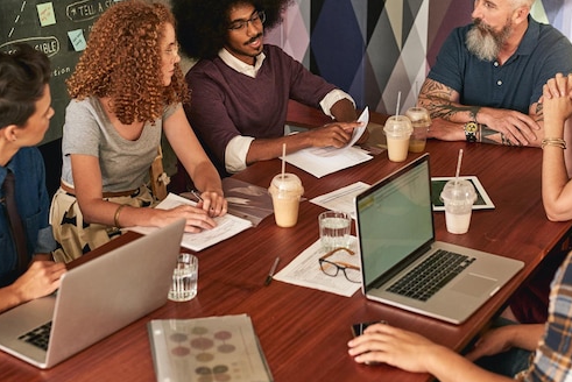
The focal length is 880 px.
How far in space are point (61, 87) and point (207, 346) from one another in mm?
2030

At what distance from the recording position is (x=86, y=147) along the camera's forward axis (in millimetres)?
2545

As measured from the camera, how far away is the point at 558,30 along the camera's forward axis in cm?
344

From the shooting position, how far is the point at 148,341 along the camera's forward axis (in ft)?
5.75

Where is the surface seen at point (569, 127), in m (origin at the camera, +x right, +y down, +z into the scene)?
(0.88, -0.20, 2.71)

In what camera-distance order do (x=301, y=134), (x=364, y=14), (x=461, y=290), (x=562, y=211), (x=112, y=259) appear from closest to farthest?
(x=112, y=259)
(x=461, y=290)
(x=562, y=211)
(x=301, y=134)
(x=364, y=14)

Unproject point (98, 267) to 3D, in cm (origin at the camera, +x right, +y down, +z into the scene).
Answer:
(-34, 14, 158)

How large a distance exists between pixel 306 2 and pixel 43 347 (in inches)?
114

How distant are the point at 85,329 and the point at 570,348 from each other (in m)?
0.89

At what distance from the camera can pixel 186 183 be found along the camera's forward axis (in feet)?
10.6

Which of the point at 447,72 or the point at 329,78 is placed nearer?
the point at 447,72

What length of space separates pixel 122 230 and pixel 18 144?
54 cm

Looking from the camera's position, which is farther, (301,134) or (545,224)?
(301,134)

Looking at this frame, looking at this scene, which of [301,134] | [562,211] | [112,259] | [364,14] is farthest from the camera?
[364,14]

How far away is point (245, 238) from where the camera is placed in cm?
223

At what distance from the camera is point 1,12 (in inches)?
125

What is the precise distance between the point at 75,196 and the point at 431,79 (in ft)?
4.55

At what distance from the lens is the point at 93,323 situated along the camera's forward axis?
5.55 ft

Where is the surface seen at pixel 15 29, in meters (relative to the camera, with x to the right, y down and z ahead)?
(-1.00, -0.59, 3.25)

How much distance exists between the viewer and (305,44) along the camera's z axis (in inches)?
172

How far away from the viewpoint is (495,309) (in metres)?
1.92

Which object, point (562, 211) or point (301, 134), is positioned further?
point (301, 134)

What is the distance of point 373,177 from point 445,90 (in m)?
0.75
